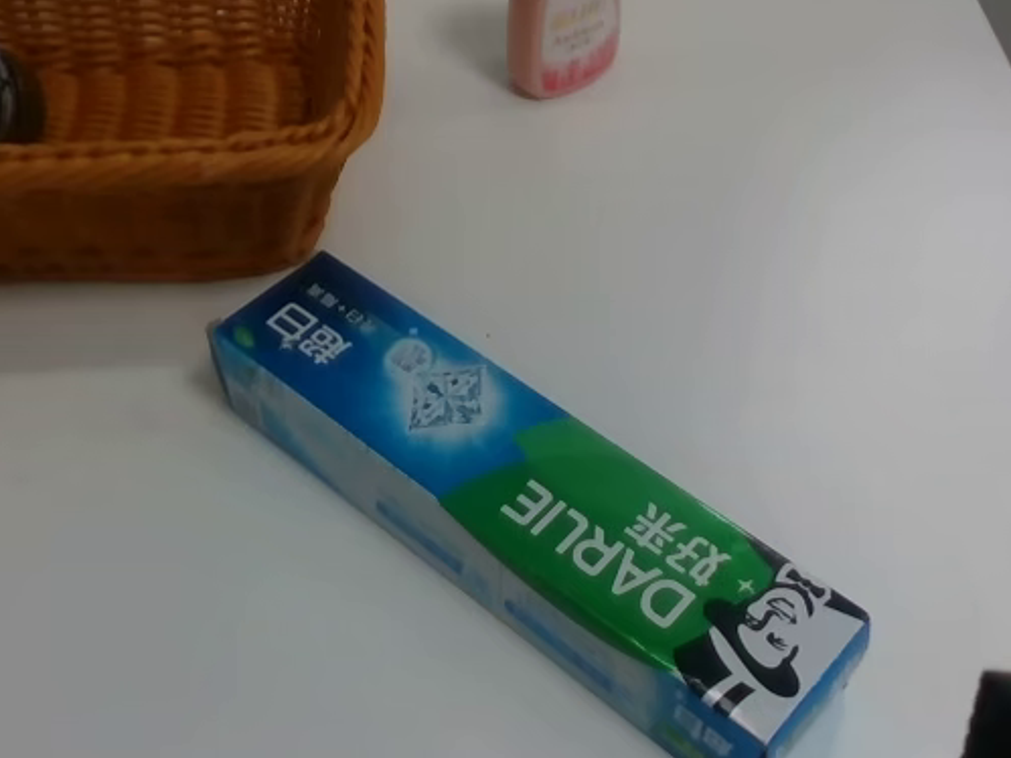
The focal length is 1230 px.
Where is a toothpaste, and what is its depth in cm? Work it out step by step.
Position in the image: (537, 523)
Edges: (264, 292), (813, 718)
Apparent size = sqrt((813 - 264)^2 + (718 - 292)^2) = 695 px
Physical size ≈ 23.6 cm
Distance = focal length * physical size / apparent size = 1230 * 23.6 / 695 = 41.8 cm
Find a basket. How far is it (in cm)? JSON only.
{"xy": [98, 195], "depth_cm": 44.3}
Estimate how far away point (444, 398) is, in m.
0.416
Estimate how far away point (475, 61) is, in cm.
58.7
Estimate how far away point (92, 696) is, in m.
0.402
